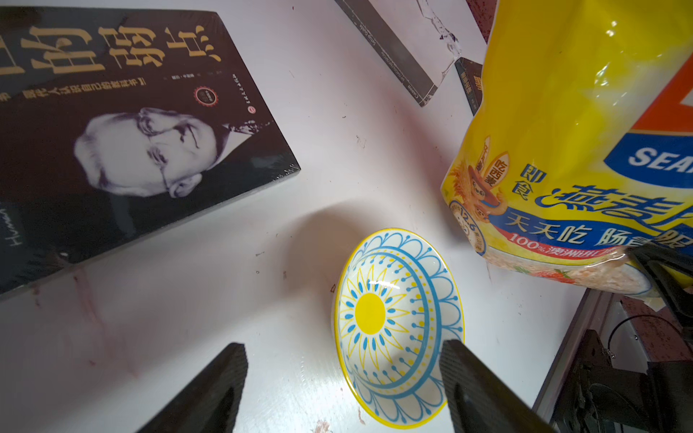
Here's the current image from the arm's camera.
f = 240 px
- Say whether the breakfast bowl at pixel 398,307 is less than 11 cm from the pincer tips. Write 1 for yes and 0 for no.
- 0
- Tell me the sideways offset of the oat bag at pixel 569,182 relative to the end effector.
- right by 152 mm
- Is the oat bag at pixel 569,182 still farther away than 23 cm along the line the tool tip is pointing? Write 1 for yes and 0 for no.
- 0
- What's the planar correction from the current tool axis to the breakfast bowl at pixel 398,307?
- right by 50 mm, then down by 85 mm
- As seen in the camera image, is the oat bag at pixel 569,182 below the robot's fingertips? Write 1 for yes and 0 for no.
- 0
